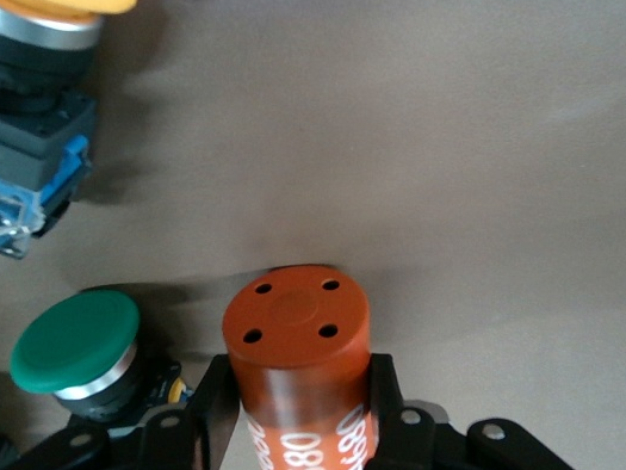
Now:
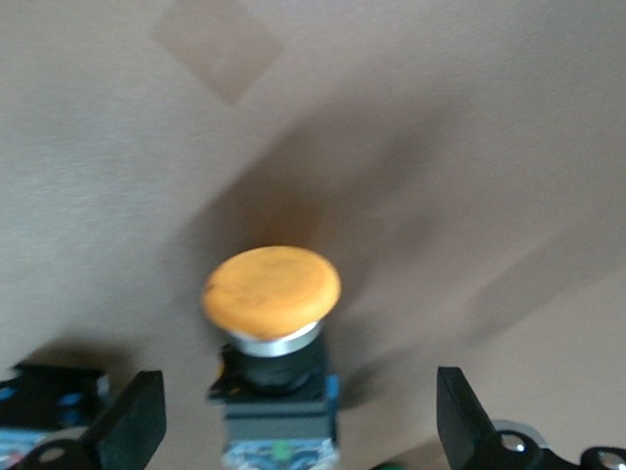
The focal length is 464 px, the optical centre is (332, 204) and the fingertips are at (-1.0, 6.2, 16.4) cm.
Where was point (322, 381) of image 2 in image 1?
[61, 124]
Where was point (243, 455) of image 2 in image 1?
out of view
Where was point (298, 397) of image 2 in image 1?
[16, 121]
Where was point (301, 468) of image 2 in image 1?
out of view
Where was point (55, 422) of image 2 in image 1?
out of view
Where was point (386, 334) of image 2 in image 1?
[176, 133]
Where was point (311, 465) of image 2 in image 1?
[5, 224]
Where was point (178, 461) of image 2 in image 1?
out of view
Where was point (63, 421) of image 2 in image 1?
out of view
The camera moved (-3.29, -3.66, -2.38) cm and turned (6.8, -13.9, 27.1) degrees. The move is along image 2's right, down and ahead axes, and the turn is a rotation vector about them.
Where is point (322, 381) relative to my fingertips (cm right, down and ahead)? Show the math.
Match in image 1: (61, 124)
Lens distortion: small
With the camera's turn undone = (61, 124) rotated by (-6.8, 13.9, -27.1) degrees = (198, 277)
Parallax in x = 198 - 322 = -124 px
Pixels from centre = 198 - 332 = -134 px
Depth = (focal length * move right - pixels from centre * move ahead) / parallax = (464 * (-3.29) - (-134) * (-2.38)) / (-124) = (-1526.56 - 318.92) / (-124) = -1845.48 / (-124) = 14.9 cm
Right of the camera = (x - centre x) * depth / focal length = (322 - 332) * 14.9 / 464 = -0.3 cm
Down from the camera = (y - centre y) * depth / focal length = (381 - 204) * 14.9 / 464 = 5.7 cm
From the fingertips = (right, down, depth) - fingertips = (-0.3, 5.7, 14.9) - (-1.0, 6.2, 16.4) = (0.7, -0.5, -1.5) cm
Is that point where the fingertips would close? yes
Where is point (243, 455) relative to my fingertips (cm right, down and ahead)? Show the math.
Match in image 1: out of view, so can't triangulate
Estimated depth: about 15.0 cm
Right of the camera = (x - centre x) * depth / focal length = (243 - 332) * 15.0 / 464 = -2.9 cm
Down from the camera = (y - centre y) * depth / focal length = (455 - 204) * 15.0 / 464 = 8.1 cm
From the fingertips = (right, down, depth) - fingertips = (-2.9, 8.1, 15.0) - (-1.0, 6.2, 16.4) = (-1.9, 1.9, -1.4) cm
Is that point where the fingertips would close? maybe
